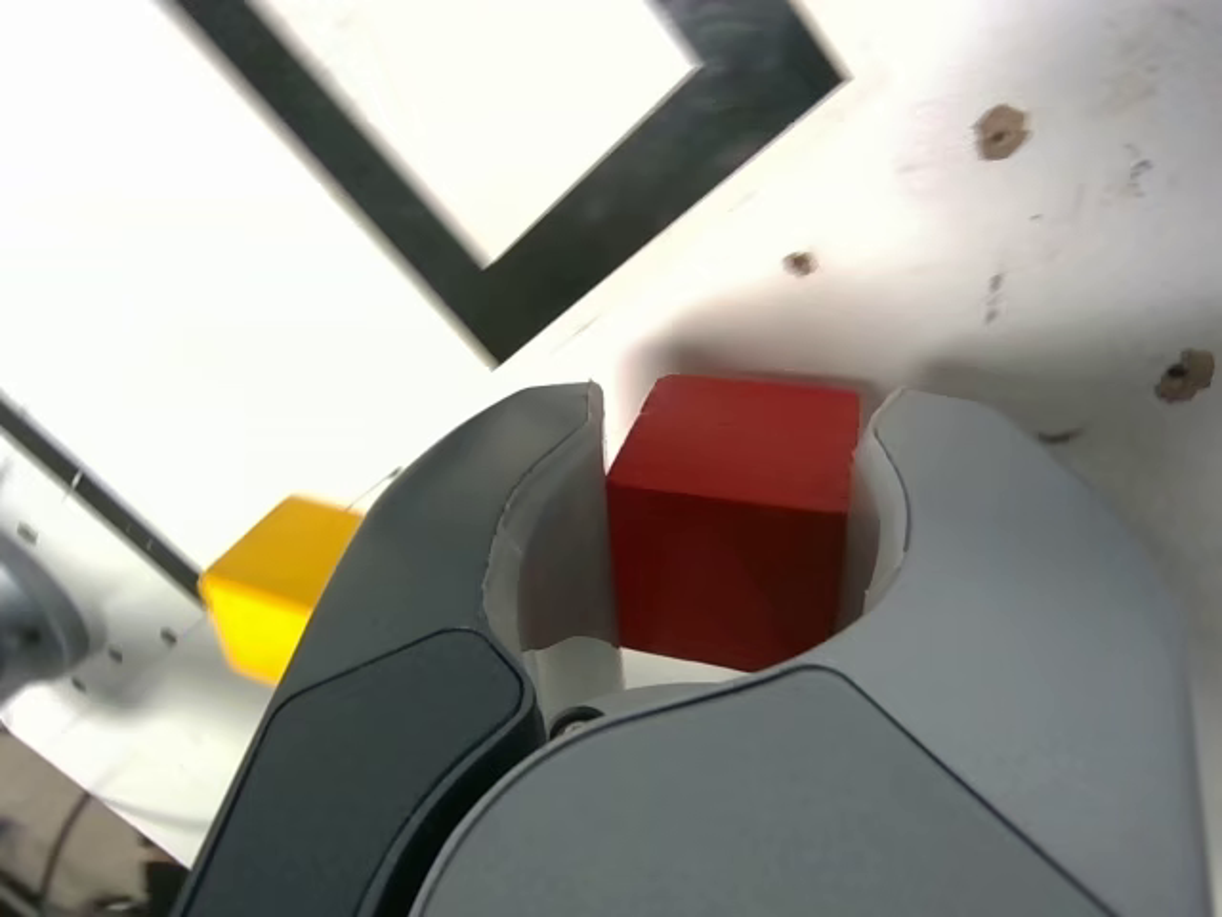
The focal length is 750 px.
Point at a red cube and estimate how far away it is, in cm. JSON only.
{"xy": [732, 472], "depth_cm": 12.0}
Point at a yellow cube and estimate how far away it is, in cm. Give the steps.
Pixel: (260, 593)
Edge pixels: (227, 655), (306, 498)
Span in the image = √((306 - 227)² + (655 - 498)²) = 176 px
Actual span ≈ 5.1 cm
Distance = focal length · actual span / span in the image = 750 · 5.1 / 176 = 21.7 cm
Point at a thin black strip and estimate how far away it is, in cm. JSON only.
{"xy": [167, 558], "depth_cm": 27.9}
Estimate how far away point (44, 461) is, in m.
0.27
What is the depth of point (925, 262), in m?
0.14
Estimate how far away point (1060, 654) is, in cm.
6.2
